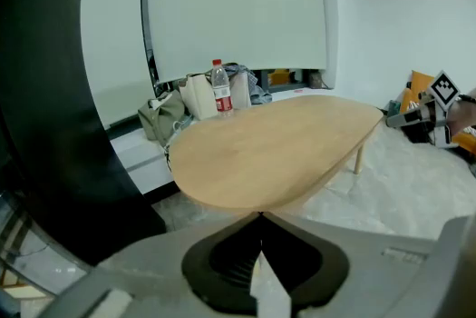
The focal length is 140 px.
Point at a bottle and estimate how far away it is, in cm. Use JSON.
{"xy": [222, 87], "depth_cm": 45.0}
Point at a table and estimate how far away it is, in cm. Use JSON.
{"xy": [271, 147], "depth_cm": 32.4}
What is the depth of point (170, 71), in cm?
70.7
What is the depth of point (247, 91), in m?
0.708
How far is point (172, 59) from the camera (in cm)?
68.2
